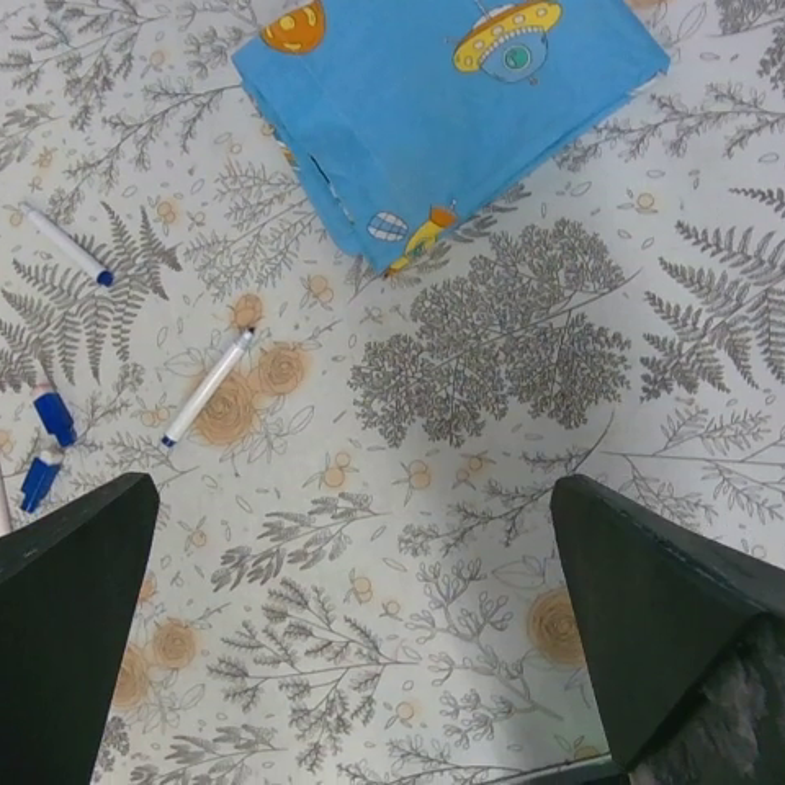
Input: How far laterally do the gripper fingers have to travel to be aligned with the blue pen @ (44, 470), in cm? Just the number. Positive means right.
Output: -18.7
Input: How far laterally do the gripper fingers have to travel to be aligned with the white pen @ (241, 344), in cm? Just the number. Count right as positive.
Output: -6.5
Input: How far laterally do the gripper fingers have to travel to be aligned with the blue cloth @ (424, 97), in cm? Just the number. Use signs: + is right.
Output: +3.5
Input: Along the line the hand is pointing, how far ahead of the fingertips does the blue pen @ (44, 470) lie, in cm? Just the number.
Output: 15.7
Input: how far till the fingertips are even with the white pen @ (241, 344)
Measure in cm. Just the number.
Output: 19.9
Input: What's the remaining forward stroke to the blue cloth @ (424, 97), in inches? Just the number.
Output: 10.7
